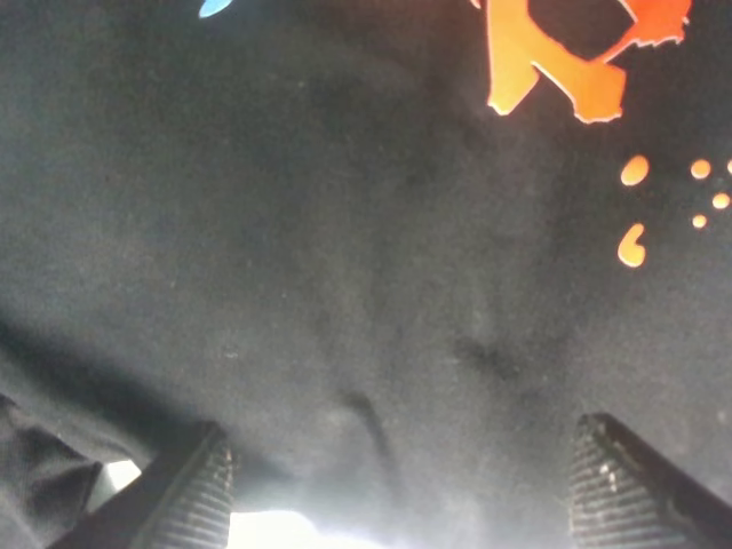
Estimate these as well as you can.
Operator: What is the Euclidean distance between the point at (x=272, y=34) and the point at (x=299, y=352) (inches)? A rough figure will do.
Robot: 3 inches
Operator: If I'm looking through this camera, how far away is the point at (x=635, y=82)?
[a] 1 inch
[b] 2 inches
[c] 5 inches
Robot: c
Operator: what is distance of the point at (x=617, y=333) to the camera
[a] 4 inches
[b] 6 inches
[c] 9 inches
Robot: b
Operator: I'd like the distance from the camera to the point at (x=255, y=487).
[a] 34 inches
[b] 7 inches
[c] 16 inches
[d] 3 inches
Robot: b
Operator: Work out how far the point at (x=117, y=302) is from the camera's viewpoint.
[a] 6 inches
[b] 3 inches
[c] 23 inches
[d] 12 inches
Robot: a
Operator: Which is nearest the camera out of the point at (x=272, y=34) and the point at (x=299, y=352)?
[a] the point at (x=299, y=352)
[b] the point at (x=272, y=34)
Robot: b
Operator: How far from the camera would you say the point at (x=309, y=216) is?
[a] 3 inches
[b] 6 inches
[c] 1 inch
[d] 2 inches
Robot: b
